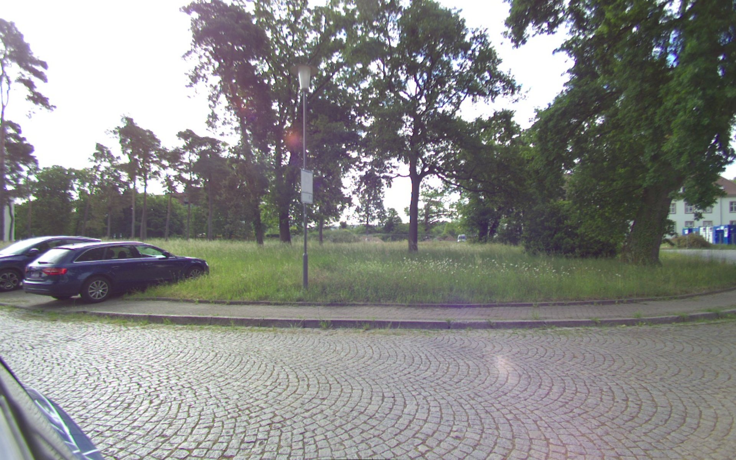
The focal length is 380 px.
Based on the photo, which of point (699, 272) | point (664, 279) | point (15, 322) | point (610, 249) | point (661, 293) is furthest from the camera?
point (610, 249)

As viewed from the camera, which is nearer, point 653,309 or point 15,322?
point 15,322

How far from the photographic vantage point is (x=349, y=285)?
896 centimetres

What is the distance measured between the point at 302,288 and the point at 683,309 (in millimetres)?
8061

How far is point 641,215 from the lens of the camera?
15.5 meters

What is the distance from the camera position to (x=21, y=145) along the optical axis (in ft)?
175

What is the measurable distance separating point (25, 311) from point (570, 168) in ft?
62.0

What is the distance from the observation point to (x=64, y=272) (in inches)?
347

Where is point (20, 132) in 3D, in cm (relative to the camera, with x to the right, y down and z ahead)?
(-4972, -1352, 5559)

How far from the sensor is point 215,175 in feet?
206

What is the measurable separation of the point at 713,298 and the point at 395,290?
7.59 metres

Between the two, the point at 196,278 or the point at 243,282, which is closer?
the point at 243,282

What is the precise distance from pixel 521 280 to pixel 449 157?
18.3 meters

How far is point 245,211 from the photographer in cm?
3156

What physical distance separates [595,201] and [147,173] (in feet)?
212

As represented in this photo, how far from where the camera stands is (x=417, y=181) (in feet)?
80.9

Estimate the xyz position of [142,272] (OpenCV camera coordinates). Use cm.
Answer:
(-592, 114, 1028)

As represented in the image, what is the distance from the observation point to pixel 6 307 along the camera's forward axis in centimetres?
912

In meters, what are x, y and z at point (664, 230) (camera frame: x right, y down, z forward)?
(12.00, 0.06, 15.20)

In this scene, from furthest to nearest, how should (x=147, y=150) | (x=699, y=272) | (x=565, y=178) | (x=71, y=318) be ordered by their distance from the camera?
(x=147, y=150) > (x=565, y=178) > (x=699, y=272) > (x=71, y=318)

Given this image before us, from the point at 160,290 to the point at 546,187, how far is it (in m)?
15.1

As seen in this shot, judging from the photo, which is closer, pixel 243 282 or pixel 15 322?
pixel 15 322

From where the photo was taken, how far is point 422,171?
24.3 meters
